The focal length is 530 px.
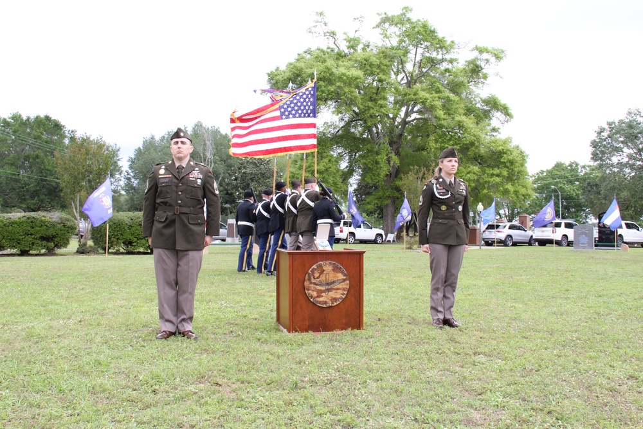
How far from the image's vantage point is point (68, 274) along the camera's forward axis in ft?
36.0

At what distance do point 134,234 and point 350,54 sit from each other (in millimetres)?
21180

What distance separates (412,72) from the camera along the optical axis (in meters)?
35.7

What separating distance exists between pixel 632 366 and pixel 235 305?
4642mm

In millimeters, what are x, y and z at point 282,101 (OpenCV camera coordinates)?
(-603, -1745, 8180)

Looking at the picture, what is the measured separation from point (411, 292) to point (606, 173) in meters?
50.8

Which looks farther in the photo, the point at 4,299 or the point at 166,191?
the point at 4,299

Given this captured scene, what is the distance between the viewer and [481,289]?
8898 millimetres

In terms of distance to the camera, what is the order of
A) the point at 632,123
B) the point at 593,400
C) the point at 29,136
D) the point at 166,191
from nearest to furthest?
the point at 593,400 → the point at 166,191 → the point at 632,123 → the point at 29,136

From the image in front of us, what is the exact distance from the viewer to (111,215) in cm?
1819

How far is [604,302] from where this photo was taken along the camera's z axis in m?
7.44

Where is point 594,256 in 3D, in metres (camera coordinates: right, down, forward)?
(9.55, 1.48, 18.45)

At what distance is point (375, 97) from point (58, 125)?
4766 centimetres

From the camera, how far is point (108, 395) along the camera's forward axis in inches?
138

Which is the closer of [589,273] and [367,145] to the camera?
[589,273]

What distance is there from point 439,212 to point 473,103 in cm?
3211

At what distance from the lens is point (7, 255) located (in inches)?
753

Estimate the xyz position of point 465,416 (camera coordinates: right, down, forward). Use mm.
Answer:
(868, 1220, 3186)

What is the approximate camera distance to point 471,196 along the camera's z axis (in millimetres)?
34594

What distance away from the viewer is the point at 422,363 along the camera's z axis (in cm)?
432

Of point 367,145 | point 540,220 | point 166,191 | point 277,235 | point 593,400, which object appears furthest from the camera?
point 367,145

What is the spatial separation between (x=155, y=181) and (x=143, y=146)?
69001 millimetres

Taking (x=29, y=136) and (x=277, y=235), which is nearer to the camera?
(x=277, y=235)
